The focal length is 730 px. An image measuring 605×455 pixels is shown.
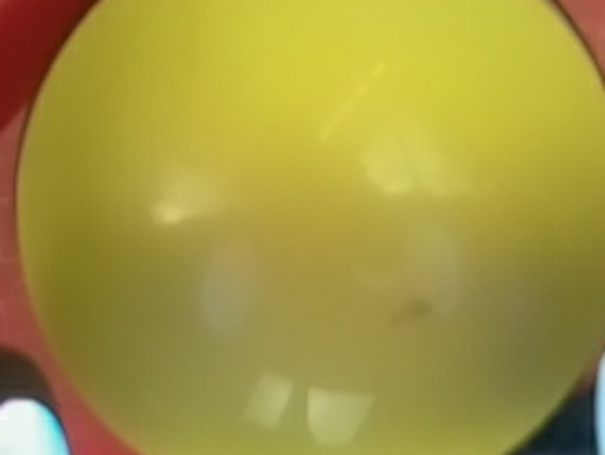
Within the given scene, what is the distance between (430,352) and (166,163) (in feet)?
0.113

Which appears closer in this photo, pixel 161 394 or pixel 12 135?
pixel 161 394

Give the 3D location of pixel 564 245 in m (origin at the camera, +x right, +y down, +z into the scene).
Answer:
(0.028, 0.002, 0.078)

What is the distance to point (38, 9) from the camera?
10.3cm

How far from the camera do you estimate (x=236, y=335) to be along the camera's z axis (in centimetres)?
7.9

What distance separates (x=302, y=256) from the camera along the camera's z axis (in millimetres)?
77

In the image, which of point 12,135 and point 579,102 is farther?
point 12,135

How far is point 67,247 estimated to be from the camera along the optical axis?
0.081 m

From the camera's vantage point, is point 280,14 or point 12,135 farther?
point 12,135

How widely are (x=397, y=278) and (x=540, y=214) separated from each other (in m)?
0.017

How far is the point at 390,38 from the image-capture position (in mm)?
75

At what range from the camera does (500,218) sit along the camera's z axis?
7.7 centimetres

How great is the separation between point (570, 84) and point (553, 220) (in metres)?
0.015

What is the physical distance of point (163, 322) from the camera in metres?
0.080

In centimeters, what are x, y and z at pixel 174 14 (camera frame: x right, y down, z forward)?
(-1.4, -2.3, 7.7)

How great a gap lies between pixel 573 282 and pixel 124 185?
0.162 feet

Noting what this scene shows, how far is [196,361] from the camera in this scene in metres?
0.080

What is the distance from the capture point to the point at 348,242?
0.077 metres

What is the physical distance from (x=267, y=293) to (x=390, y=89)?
0.98 inches

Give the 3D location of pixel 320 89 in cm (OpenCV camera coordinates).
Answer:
(0.2, -1.4, 7.5)

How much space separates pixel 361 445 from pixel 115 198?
38 mm
